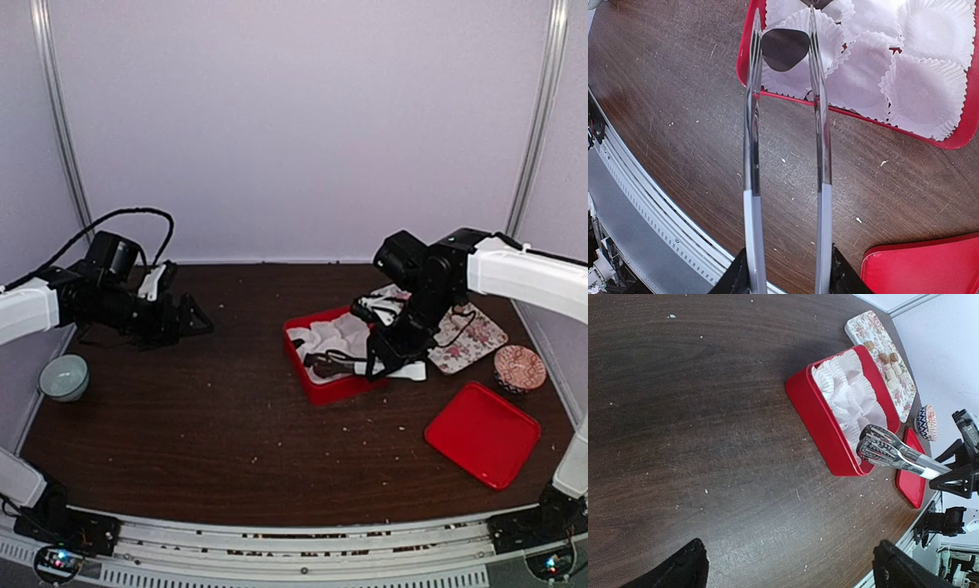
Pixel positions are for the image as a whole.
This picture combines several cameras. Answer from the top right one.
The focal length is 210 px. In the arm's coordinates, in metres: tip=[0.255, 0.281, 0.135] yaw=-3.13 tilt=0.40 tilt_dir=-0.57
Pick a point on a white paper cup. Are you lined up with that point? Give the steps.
White paper cup: at (826, 36)
Spot straight below the gripper: (790, 257)
Gap right in the image ≈ 0.001 m
Gap up in the image ≈ 0.129 m
Image right, in the arm's axes = (cos(yaw), sin(yaw)) = (cos(-3.13), sin(-3.13)) = (-1.000, -0.012)
Image up, in the arm's axes = (-sin(yaw), cos(yaw)) = (0.012, -1.000)
Move = gap right · image right + gap up · image up = 0.001 · (-1.000, -0.012) + 0.129 · (0.012, -1.000) = (0.001, -0.129) m
New position = tip + move = (0.255, 0.281) + (0.001, -0.129) = (0.256, 0.152) m
Distance to move = √(0.001² + (-0.129)²) = 0.129 m
Lined up (within 0.02 m)? 0.129 ≥ 0.02, so no
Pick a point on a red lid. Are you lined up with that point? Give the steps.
Red lid: at (929, 270)
Spot straight below the gripper: (790, 257)
Gap right in the image ≈ 0.144 m
Gap up in the image ≈ -0.123 m
Image right, in the arm's axes = (cos(yaw), sin(yaw)) = (cos(-3.13), sin(-3.13)) = (-1.000, -0.012)
Image up, in the arm's axes = (-sin(yaw), cos(yaw)) = (0.012, -1.000)
Move = gap right · image right + gap up · image up = 0.144 · (-1.000, -0.012) + (-0.123) · (0.012, -1.000) = (-0.145, 0.121) m
New position = tip + move = (0.255, 0.281) + (-0.145, 0.121) = (0.110, 0.402) m
Distance to move = √((-0.145)² + 0.121²) = 0.189 m
Lined up (within 0.02 m)? 0.189 ≥ 0.02, so no
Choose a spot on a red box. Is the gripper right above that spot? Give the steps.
Red box: at (955, 141)
Spot straight below the gripper: (790, 257)
Gap right in the image ≈ 0.104 m
Gap up in the image ≈ 0.050 m
Image right, in the arm's axes = (cos(yaw), sin(yaw)) = (cos(-3.13), sin(-3.13)) = (-1.000, -0.012)
Image up, in the arm's axes = (-sin(yaw), cos(yaw)) = (0.012, -1.000)
Move = gap right · image right + gap up · image up = 0.104 · (-1.000, -0.012) + 0.050 · (0.012, -1.000) = (-0.103, -0.051) m
New position = tip + move = (0.255, 0.281) + (-0.103, -0.051) = (0.152, 0.230) m
Distance to move = √((-0.103)² + (-0.051)²) = 0.115 m
Lined up (within 0.02 m)? 0.115 ≥ 0.02, so no
